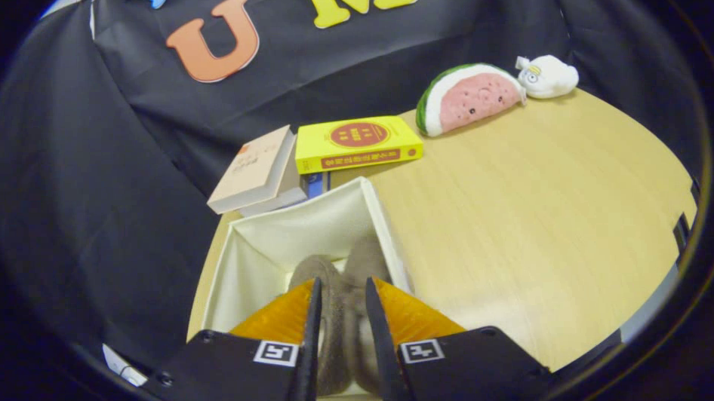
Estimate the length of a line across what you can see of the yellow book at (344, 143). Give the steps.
Physical size: about 26.5 cm
Edges: (296, 150), (416, 135)
Apparent size = sqrt((416 - 296)^2 + (150 - 135)^2) = 121 px
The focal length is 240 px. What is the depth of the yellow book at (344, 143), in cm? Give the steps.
Depth = focal length * physical size / apparent size = 240 * 26.5 / 121 = 52.6 cm
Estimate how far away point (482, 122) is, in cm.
54.1
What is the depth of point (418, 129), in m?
0.614
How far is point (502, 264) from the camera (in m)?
0.258
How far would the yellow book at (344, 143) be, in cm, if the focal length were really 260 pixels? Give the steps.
Depth = focal length * physical size / apparent size = 260 * 26.5 / 121 = 56.9 cm
